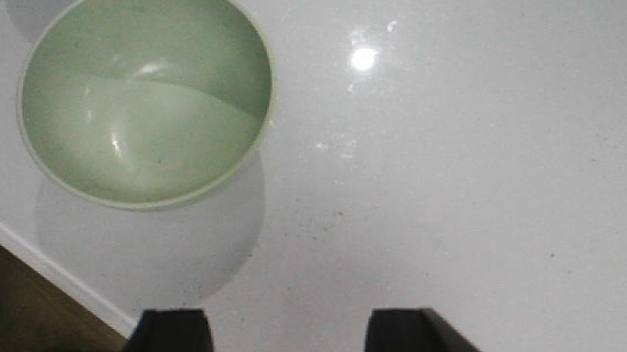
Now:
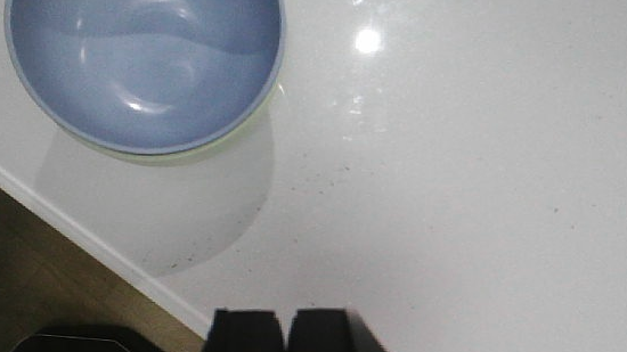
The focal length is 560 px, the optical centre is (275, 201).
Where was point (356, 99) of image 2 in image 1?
[348, 143]
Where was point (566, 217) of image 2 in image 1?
[561, 262]
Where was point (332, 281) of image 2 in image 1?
[325, 331]
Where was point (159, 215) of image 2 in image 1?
[149, 263]
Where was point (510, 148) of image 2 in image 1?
[503, 192]
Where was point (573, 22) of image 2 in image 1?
[565, 64]
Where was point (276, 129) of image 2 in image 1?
[268, 173]
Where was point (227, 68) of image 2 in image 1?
[218, 114]
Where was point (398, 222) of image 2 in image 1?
[392, 269]
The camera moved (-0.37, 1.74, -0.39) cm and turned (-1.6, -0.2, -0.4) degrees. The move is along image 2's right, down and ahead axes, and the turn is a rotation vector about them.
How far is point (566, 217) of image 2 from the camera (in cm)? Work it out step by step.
In image 1: (561, 262)
Lens distortion: small
Without the rotation = (561, 262) rotated by (1.6, 0.2, 0.4) degrees = (562, 248)
Shift in y = 248 - 217 = 31 px
Pixels from centre = 248 - 201 = 47 px
Depth = (focal length · move down - pixels from centre · move ahead) / shift = (560 · 1.74 - 47 · (-0.39)) / 31 = (974.4 - (-18.33)) / 31 = 992.73 / 31 = 32.0 cm
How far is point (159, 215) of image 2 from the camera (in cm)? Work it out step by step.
In image 1: (149, 263)
Lens distortion: small
Without the rotation = (149, 263) rotated by (1.6, 0.2, 0.4) degrees = (151, 246)
Shift in y = 246 - 215 = 31 px
Pixels from centre = 246 - 201 = 45 px
Depth = (focal length · move down - pixels from centre · move ahead) / shift = (560 · 1.74 - 45 · (-0.39)) / 31 = (974.4 - (-17.55)) / 31 = 991.95 / 31 = 32.0 cm
